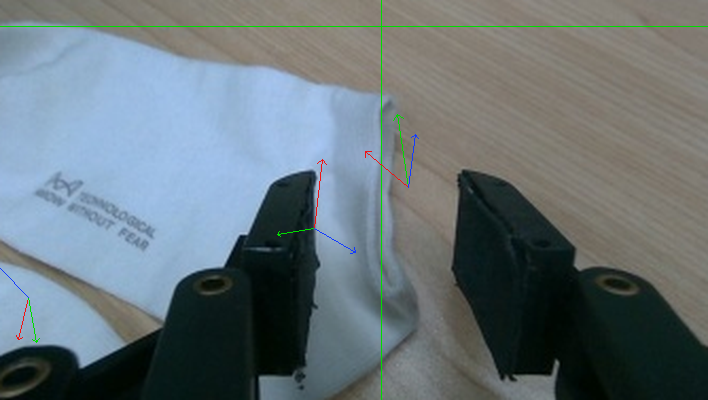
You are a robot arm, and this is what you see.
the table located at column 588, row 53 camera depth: 6.0 in
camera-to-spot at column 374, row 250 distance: 4.8 in
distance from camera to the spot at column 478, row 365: 4.4 in
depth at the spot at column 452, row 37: 6.3 in
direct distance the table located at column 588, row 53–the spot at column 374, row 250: 4.0 in
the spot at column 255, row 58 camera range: 6.4 in
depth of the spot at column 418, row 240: 5.0 in
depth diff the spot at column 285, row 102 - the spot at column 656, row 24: -0.8 in
